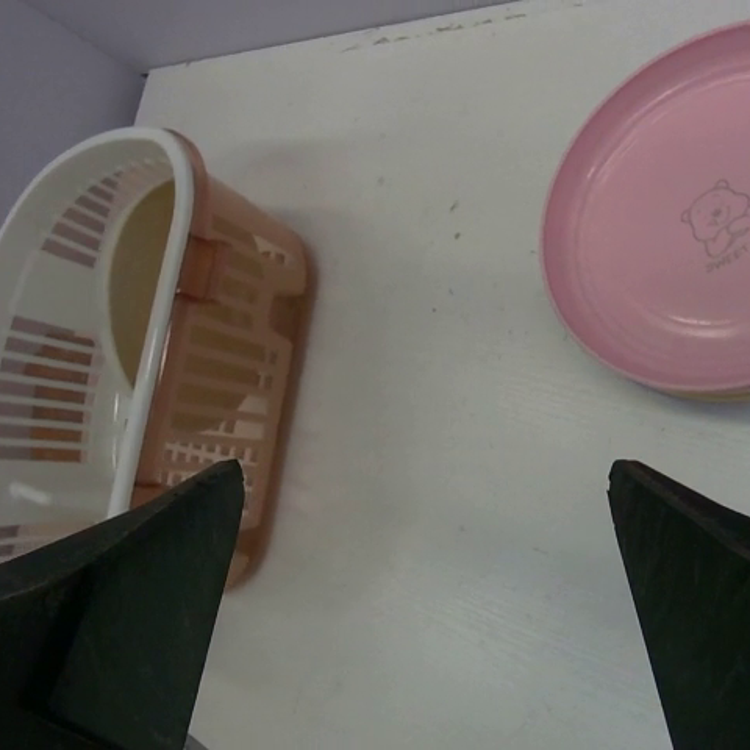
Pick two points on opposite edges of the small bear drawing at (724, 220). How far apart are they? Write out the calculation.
Physical size ≈ 3.2 cm
Edges: (703, 194), (738, 236)
Size in pixels = √((738 - 703)² + (236 - 194)²) = 55 px
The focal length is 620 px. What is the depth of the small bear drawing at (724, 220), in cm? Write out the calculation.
Depth = focal length × physical size / size in pixels = 620 × 3.2 / 55 = 36.1 cm
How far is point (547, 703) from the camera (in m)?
0.392
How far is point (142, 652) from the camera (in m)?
0.098
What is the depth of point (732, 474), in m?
0.359
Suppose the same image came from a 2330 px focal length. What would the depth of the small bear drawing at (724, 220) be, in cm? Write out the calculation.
Depth = focal length × physical size / size in pixels = 2330 × 3.2 / 55 = 135.6 cm
